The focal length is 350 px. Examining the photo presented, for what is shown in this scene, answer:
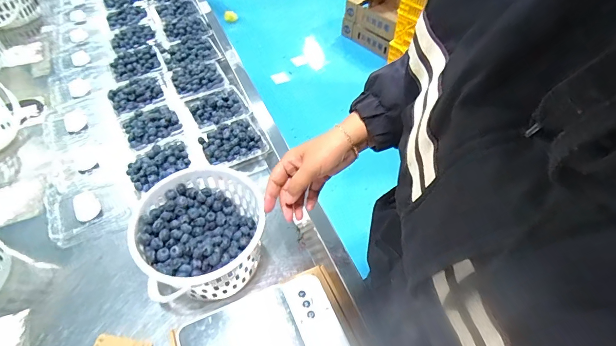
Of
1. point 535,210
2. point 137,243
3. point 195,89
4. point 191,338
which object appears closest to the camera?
point 535,210

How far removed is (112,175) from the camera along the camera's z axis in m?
0.643

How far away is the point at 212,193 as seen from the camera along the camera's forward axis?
54.1 cm

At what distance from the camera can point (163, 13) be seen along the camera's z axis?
1037mm

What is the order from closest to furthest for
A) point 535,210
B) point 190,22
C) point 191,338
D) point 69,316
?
point 535,210, point 191,338, point 69,316, point 190,22

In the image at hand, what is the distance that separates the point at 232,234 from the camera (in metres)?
0.530

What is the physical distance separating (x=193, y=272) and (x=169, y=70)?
21.94 inches

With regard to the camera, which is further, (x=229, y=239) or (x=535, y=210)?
(x=229, y=239)

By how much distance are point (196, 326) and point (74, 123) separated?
0.565 meters

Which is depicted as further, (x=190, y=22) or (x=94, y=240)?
(x=190, y=22)

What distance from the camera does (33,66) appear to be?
923mm

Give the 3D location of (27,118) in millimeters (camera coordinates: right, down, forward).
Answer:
(-643, -124, 794)

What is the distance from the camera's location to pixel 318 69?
2668 mm

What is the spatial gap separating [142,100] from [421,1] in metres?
1.282

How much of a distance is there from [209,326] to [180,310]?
0.115 m

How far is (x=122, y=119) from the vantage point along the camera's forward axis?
28.91 inches

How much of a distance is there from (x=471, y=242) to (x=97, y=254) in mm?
580

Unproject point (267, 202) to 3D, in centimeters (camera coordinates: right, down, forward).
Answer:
(-5.1, 3.8, 44.1)

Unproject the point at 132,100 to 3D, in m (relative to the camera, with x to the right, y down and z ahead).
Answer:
(-0.379, -0.157, 0.750)

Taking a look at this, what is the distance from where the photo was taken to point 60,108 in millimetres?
802

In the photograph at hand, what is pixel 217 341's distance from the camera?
398mm

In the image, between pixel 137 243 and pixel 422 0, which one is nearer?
pixel 137 243

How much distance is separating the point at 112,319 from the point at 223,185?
245mm
